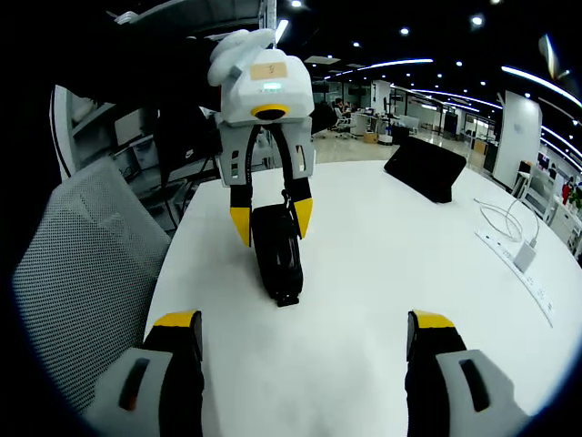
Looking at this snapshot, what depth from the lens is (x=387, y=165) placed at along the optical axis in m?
0.533

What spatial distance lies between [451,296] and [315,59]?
6429mm

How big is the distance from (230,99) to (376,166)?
567mm

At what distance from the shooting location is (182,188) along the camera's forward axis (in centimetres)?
134.1

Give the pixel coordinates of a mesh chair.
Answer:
(83, 264)

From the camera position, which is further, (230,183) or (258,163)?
(258,163)

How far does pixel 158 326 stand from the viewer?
0.070 metres

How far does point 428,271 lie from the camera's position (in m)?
0.220

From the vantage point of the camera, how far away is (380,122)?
163.19 inches

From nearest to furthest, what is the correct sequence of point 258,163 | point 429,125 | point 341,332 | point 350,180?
point 341,332, point 350,180, point 258,163, point 429,125

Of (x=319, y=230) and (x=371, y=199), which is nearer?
(x=319, y=230)

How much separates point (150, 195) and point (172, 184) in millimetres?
222

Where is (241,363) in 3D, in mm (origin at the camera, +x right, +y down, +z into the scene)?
(-54, 132, 142)

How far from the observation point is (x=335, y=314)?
0.187 metres

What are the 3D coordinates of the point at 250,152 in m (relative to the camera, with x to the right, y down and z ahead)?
(-0.048, -0.071, 0.181)

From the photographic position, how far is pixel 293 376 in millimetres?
133

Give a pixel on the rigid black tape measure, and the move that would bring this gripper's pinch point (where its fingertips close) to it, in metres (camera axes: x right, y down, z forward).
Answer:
[275,250], offset (-0.026, -0.036, 0.056)

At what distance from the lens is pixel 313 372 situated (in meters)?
0.135

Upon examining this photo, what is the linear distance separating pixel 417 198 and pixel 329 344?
38.5 cm
